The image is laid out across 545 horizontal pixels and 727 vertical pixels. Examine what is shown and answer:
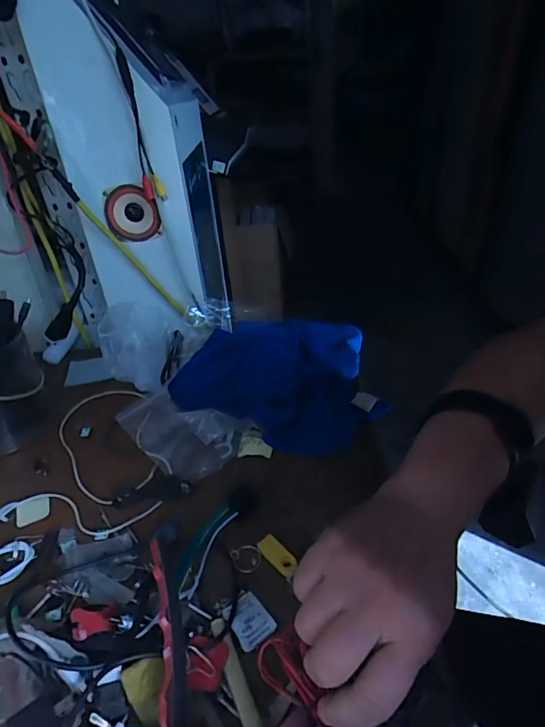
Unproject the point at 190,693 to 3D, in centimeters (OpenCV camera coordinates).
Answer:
(-5.5, 22.1, 29.8)

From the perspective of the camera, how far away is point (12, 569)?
39.1 cm

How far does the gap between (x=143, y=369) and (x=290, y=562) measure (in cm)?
33.2

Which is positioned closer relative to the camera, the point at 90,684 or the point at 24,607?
the point at 90,684

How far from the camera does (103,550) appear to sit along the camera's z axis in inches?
15.70

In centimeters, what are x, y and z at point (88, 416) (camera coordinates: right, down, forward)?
(-23.1, 6.7, 55.9)

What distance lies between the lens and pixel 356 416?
19.86 inches

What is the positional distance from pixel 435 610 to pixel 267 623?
163mm

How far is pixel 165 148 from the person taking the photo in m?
0.58

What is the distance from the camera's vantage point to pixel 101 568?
0.39 meters

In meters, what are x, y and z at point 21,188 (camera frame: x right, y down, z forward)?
(-0.347, -0.243, 0.616)

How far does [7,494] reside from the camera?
0.47 meters

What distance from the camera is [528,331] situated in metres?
0.36

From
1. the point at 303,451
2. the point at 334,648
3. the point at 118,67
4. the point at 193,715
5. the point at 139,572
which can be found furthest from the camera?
the point at 118,67

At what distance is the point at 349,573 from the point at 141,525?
0.26 metres

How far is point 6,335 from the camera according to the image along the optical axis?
0.52 metres

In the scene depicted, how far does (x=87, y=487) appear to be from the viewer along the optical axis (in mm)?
472

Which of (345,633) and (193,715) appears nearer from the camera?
(345,633)

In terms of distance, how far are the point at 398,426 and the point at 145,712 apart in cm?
34.2

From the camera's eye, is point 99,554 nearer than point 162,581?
No

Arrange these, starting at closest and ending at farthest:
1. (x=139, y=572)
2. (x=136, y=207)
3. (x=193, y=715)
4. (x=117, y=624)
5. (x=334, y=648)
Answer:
(x=334, y=648)
(x=193, y=715)
(x=117, y=624)
(x=139, y=572)
(x=136, y=207)

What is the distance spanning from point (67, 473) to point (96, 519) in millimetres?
83

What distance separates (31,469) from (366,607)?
0.42 meters
